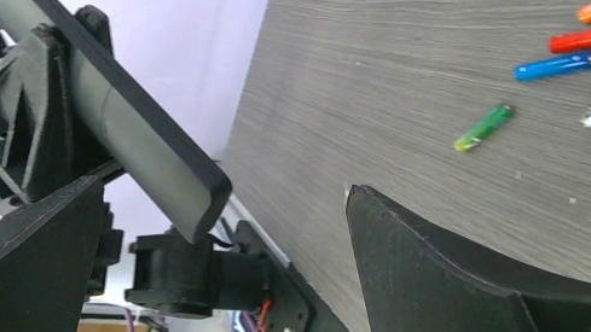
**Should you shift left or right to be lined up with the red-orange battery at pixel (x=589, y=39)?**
Right

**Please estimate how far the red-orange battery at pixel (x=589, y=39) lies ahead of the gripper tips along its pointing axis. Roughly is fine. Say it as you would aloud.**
One hundred nineteen millimetres

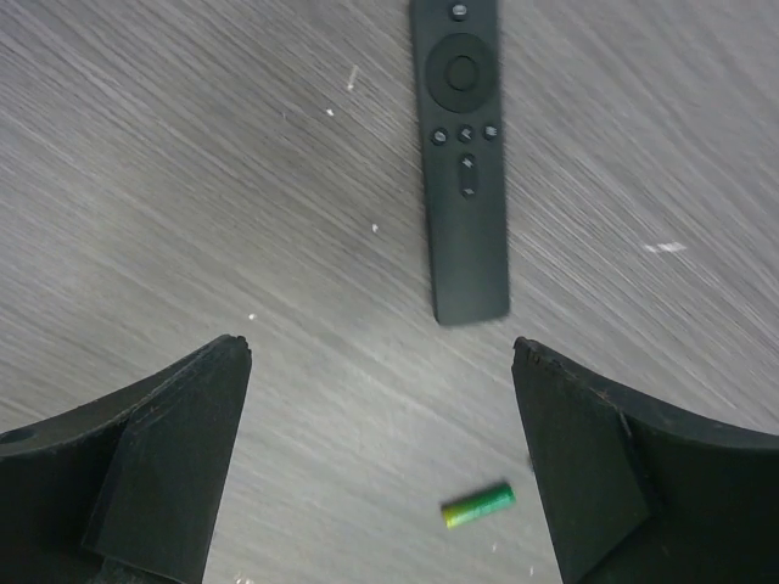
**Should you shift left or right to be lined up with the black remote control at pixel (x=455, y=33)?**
Right

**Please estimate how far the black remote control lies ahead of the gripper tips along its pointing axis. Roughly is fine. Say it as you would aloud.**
One hundred thirty-one millimetres

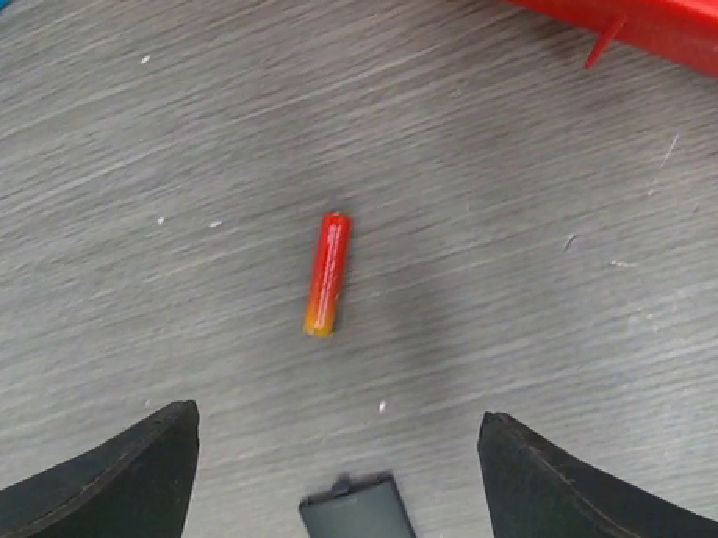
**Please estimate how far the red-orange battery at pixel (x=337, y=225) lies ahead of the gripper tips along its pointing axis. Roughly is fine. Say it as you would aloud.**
Eighty-four millimetres

